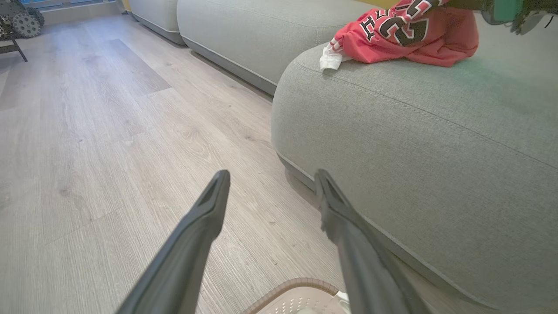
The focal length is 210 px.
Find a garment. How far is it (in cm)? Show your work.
Location: (425, 33)
Endpoints: (334, 35), (477, 32)
Span in pixels = sqrt((477 - 334)**2 + (35 - 32)**2) = 143 px
Physical span ~ 21.9 cm
Depth = focal length * physical span / span in pixels = 210 * 21.9 / 143 = 32.2 cm
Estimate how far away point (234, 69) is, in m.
1.043
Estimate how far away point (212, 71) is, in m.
1.214
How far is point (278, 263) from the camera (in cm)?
45.3
